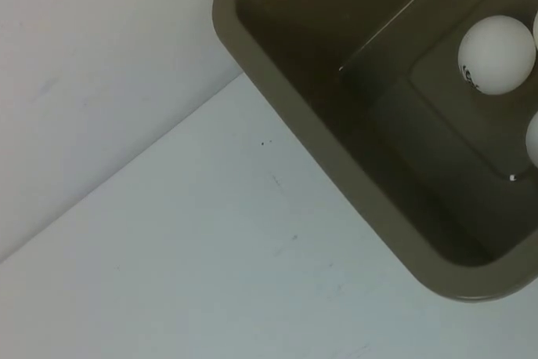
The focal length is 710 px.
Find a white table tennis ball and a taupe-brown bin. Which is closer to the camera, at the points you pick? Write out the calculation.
White table tennis ball: pixel (499, 45), depth ≈ 35.7 cm
Taupe-brown bin: pixel (342, 38), depth ≈ 41.0 cm
Compare the depths: 35.7 < 41.0
Closer to the camera: white table tennis ball
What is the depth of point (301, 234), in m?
0.414
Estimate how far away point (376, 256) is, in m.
0.395
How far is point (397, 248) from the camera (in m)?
0.293
